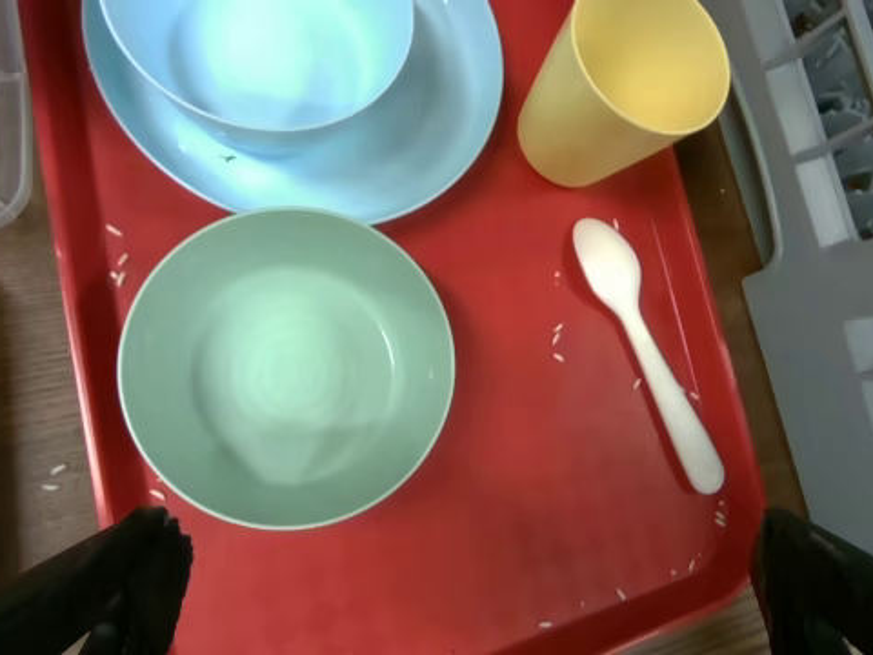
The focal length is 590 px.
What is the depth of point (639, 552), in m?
0.295
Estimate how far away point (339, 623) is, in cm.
24.9
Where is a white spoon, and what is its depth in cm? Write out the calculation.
Location: (608, 261)
Edge pixels: (587, 219), (721, 487)
Span in the image = √((721 - 587)² + (487 - 219)²) = 300 px
True span ≈ 15.7 cm
Depth = focal length × true span / span in the image = 590 × 15.7 / 300 = 30.9 cm
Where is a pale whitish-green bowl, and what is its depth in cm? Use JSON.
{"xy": [284, 355], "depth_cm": 25.8}
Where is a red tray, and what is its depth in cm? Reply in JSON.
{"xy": [548, 524], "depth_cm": 28.3}
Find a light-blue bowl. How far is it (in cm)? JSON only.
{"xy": [273, 66], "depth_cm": 27.7}
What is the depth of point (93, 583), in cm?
7.4
